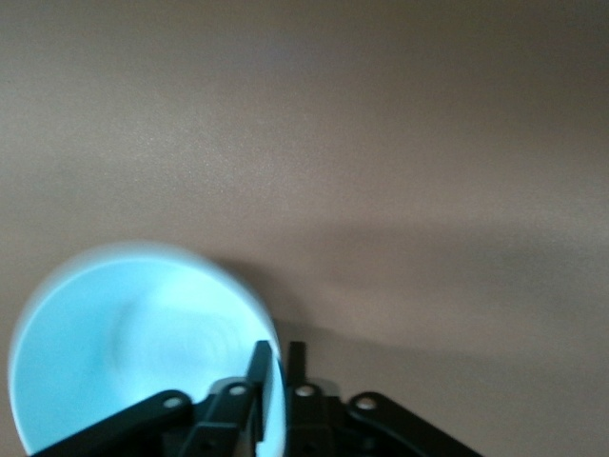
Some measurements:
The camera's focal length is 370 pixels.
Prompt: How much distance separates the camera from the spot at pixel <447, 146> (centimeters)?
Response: roughly 17.2 centimeters

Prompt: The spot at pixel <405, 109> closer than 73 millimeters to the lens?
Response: no

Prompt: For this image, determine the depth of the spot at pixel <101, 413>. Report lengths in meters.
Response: roughly 0.171 meters

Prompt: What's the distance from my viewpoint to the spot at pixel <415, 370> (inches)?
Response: roughly 7.1 inches

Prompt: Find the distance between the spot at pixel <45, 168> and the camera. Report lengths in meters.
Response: roughly 0.193 meters

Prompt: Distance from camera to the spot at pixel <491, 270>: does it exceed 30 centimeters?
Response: no

